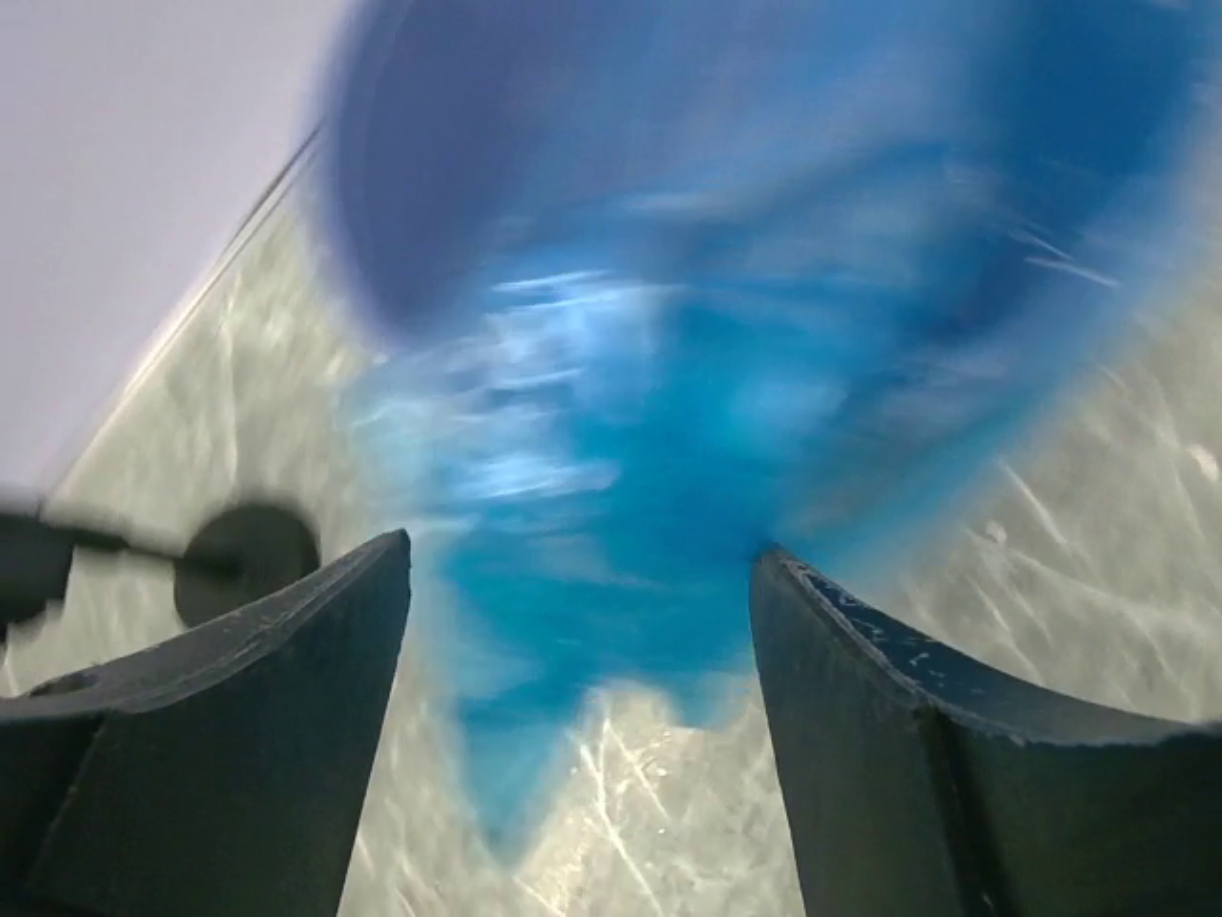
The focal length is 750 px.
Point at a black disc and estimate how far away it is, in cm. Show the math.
Position in the image: (264, 543)
Edges: (176, 583), (310, 526)
Apparent size = √((310 - 176)² + (583 - 526)²) = 146 px
Actual size ≈ 10.1 cm
Depth = focal length × actual size / apparent size = 750 × 10.1 / 146 = 51.9 cm
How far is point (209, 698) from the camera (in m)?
0.074
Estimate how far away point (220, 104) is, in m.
0.569
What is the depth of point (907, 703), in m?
0.071
